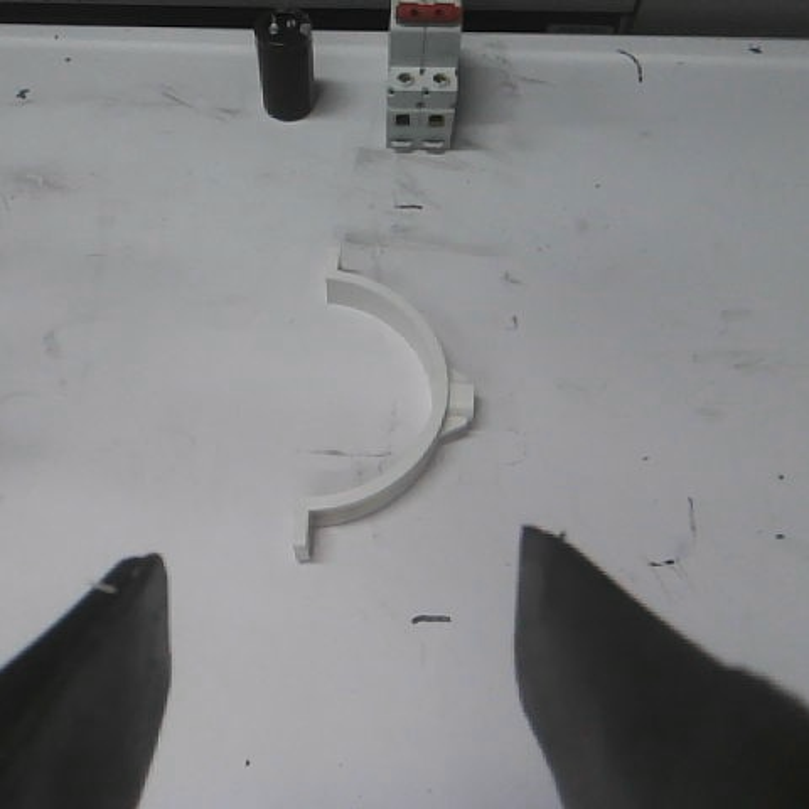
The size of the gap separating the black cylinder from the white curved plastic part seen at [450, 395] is 0.114 metres.
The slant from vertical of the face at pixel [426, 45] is 2 degrees.
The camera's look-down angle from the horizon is 62 degrees.
